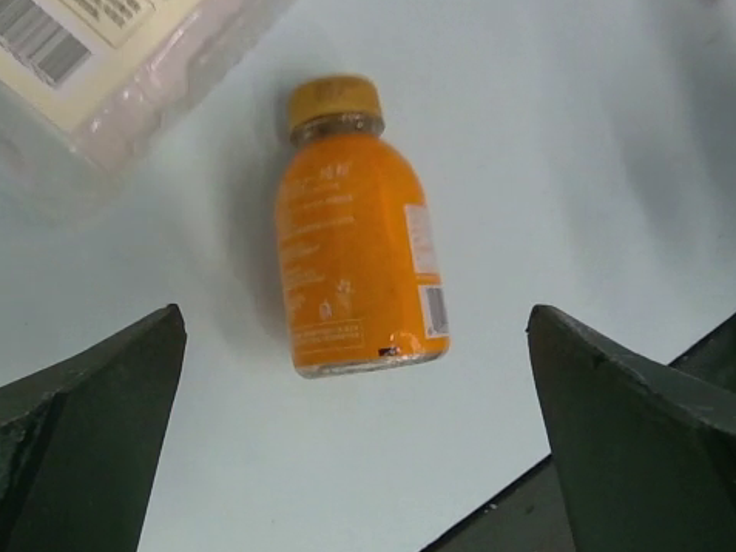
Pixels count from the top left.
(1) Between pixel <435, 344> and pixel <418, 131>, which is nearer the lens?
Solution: pixel <435, 344>
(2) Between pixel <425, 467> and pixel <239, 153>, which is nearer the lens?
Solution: pixel <239, 153>
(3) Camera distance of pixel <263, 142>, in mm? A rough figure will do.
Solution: 266 millimeters
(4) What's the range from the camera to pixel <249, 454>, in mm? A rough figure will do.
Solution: 272 millimeters
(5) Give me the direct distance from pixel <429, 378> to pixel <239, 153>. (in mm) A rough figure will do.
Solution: 143 millimeters
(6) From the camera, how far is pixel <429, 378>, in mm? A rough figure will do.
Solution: 304 millimeters
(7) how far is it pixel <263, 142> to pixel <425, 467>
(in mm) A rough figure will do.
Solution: 178 millimeters
